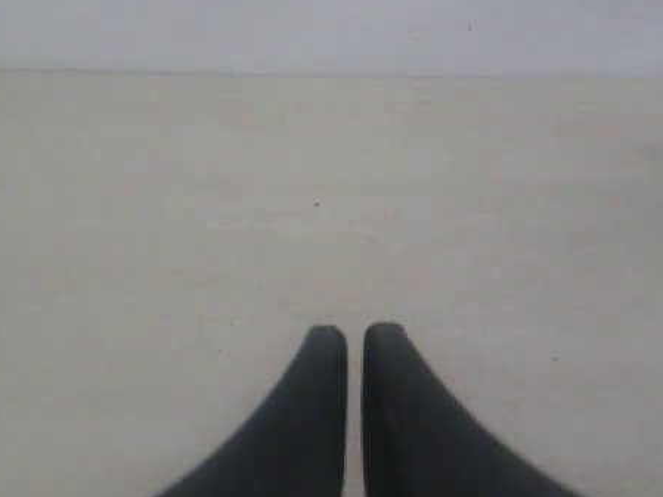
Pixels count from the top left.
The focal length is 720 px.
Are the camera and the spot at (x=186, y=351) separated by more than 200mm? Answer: yes
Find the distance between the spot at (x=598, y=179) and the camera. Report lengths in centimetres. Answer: 54.1cm
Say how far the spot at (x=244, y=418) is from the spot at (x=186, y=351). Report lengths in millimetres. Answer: 56mm
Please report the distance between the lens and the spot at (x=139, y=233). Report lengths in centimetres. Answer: 47.6cm
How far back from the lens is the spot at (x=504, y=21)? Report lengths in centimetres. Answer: 66.7cm
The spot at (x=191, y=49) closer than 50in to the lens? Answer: yes
